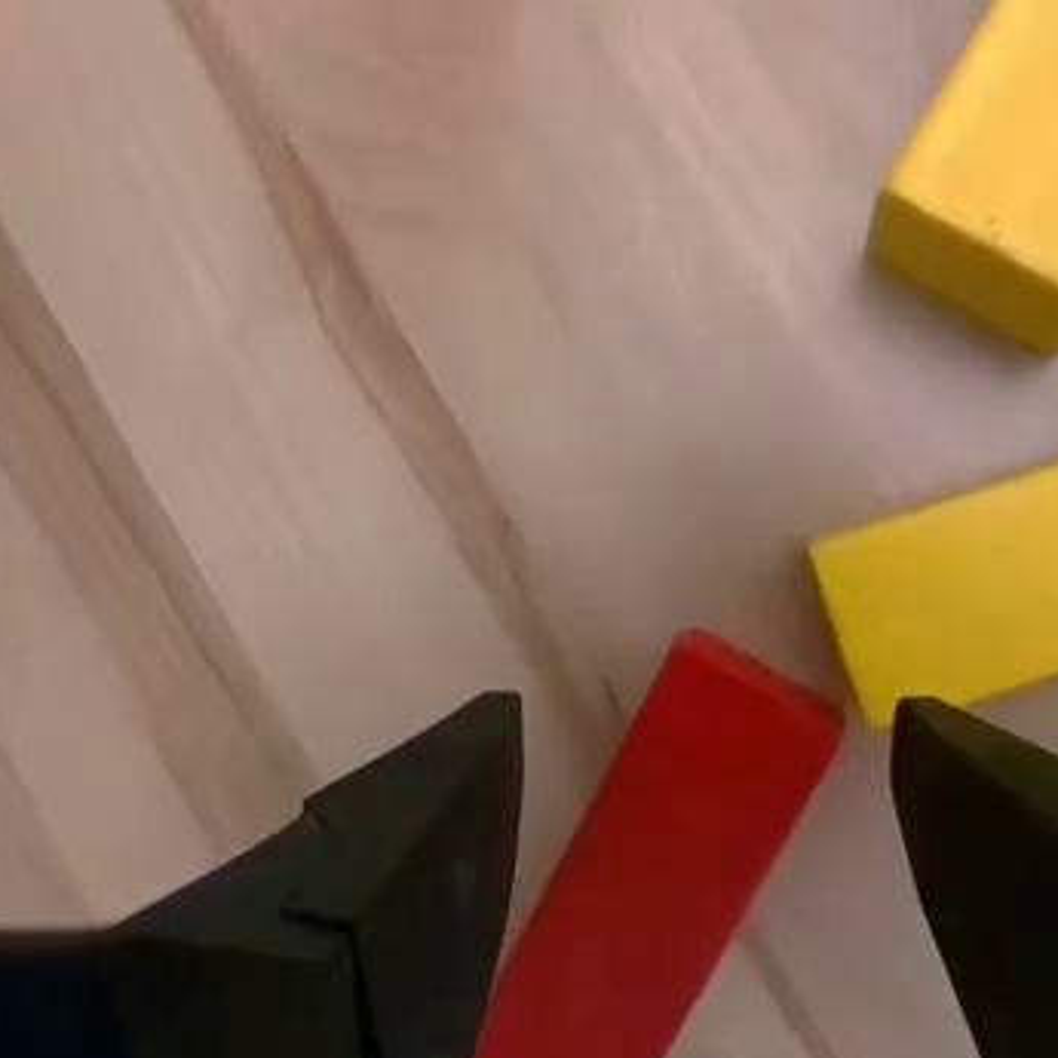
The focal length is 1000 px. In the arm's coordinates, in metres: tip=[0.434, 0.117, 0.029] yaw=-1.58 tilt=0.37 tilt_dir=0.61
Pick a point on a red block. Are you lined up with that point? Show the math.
Red block: at (734, 734)
Going straight down, the gripper lands at: (738, 695)
Offset right in the picture ≈ 0.000 m
Offset up in the picture ≈ -0.005 m
Picture right, in the arm's axes = (cos(yaw), sin(yaw)) = (cos(-1.58), sin(-1.58)) = (-0.009, -1.000)
Picture up, in the arm's axes = (-sin(yaw), cos(yaw)) = (1.000, -0.009)
Move = offset right · picture right + offset up · picture up = 0.000 · (-0.009, -1.000) + (-0.005) · (1.000, -0.009) = (-0.005, 0.000) m
Goal = tip + move = (0.434, 0.117) + (-0.005, 0.000) = (0.429, 0.117) m
Length of the move = √((-0.005)² + 0.000²) = 0.005 m
Lined up (within 0.02 m)? 0.005 < 0.02, so yes
